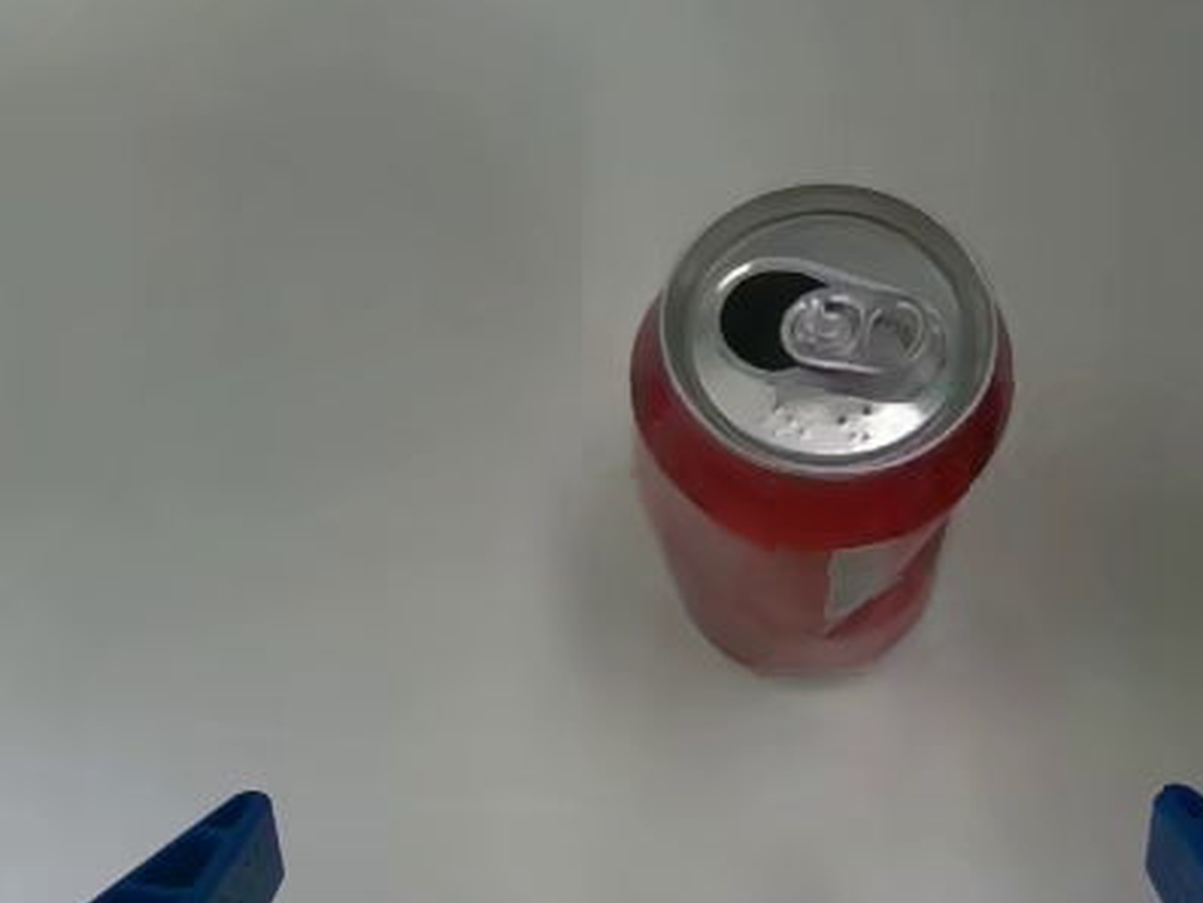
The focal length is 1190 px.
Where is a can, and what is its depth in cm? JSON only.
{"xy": [810, 422], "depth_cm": 18.9}
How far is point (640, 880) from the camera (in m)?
0.276
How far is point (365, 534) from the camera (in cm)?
31.1
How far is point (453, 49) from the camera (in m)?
0.372
